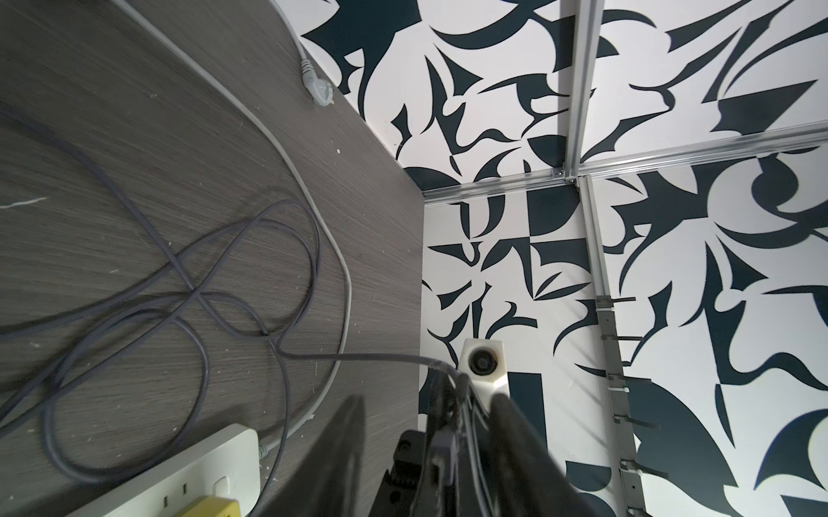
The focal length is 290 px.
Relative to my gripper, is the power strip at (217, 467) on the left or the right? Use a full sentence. With respect to the fingers, the power strip at (217, 467) is located on the left.
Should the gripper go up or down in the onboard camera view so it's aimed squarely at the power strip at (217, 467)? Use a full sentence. For pointing at the power strip at (217, 467), the required shift in the wrist image is down.
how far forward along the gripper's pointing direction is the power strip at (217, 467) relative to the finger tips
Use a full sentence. The approach depth from the fingertips to the power strip at (217, 467) is about 8.1 centimetres.
